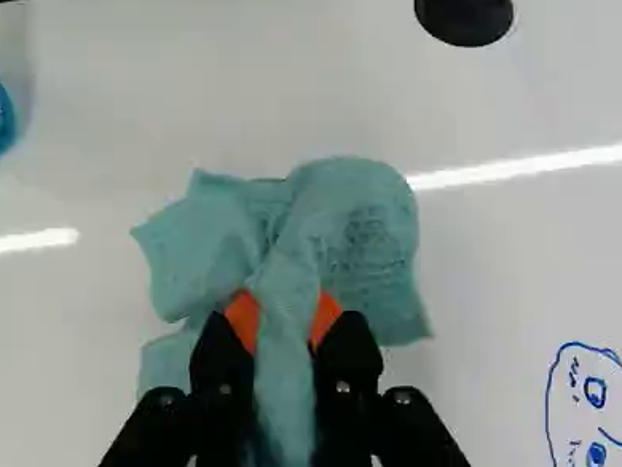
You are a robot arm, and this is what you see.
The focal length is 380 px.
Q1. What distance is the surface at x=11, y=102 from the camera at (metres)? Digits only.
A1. 0.312

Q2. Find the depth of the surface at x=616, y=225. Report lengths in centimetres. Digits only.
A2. 31.2

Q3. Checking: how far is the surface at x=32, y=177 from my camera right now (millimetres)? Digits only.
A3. 294

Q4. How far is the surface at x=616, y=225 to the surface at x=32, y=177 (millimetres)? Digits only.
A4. 464

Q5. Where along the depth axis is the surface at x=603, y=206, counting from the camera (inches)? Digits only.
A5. 12.5

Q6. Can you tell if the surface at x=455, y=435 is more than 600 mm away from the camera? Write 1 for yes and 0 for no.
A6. 0

